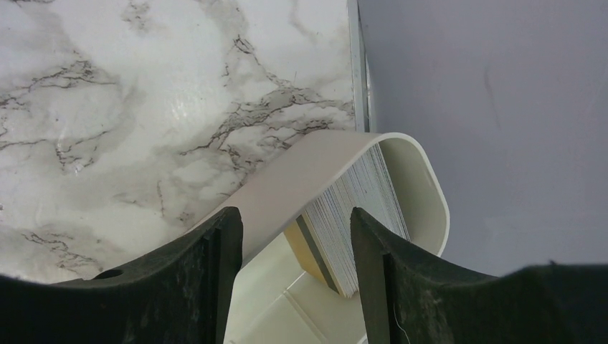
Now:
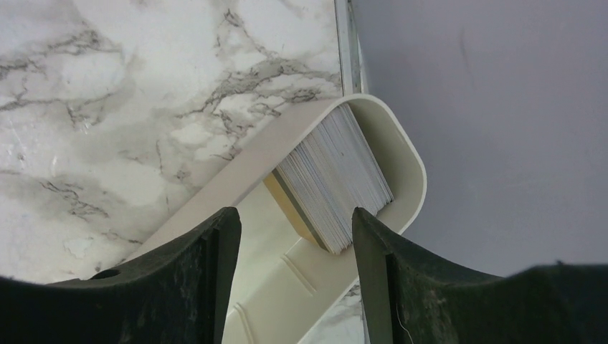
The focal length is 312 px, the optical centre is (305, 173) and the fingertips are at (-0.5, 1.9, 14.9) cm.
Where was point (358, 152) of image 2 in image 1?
[382, 190]
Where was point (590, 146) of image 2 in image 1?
out of view
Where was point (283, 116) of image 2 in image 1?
[294, 148]
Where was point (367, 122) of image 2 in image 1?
[394, 160]
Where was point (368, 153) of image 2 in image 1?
[390, 191]
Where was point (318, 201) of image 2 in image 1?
[335, 237]
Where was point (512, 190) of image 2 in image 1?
[536, 233]
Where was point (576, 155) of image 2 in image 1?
out of view
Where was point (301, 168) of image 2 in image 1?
[322, 203]
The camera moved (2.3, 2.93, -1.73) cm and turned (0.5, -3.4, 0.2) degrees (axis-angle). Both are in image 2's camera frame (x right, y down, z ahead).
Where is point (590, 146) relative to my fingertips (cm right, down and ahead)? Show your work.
Match in image 1: out of view, so can't triangulate
Estimated depth ~ 16.4 cm
Right of the camera ~ 15.2 cm
Down from the camera ~ -1.5 cm
From the fingertips = (right, down, depth) - fingertips = (15.2, -1.5, 16.4) - (-0.5, 1.9, 14.9) = (15.7, -3.4, 1.5) cm
Would closing now pinch that exact spot? no
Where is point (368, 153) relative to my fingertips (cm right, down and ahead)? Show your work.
Match in image 1: (390, 191)
Lens distortion: small
With the camera's turn undone = (390, 191) rotated by (-0.5, 3.4, -0.2) degrees = (410, 194)
Disparity in x = 410 - 368 = 42 px
Pixels from centre = 410 - 305 = 105 px
Depth = (focal length * move right - pixels from centre * move ahead) / disparity = (312 * 2.3 - 105 * (-1.73)) / 42 = (717.6 - (-181.65)) / 42 = 899.25 / 42 = 21.4 cm
Right of the camera = (x - centre x) * depth / focal length = (368 - 305) * 21.4 / 312 = 4.3 cm
Down from the camera = (y - centre y) * depth / focal length = (153 - 173) * 21.4 / 312 = -1.4 cm
From the fingertips = (right, down, depth) - fingertips = (4.3, -1.4, 21.4) - (-0.5, 1.9, 14.9) = (4.8, -3.3, 6.5) cm
Would closing now pinch that exact spot? no
